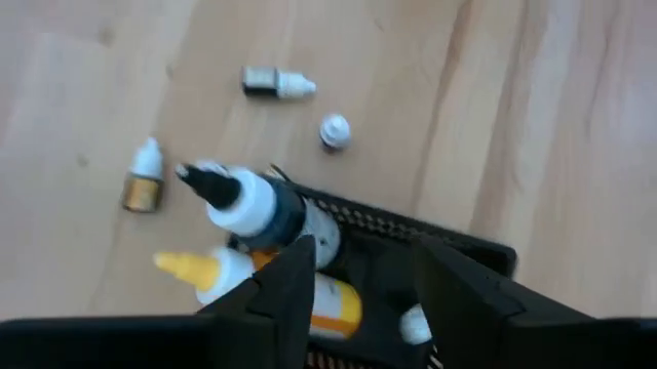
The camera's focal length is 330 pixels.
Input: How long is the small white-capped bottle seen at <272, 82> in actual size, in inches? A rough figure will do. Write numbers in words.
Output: two inches
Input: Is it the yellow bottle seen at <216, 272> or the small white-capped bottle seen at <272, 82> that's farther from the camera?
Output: the small white-capped bottle
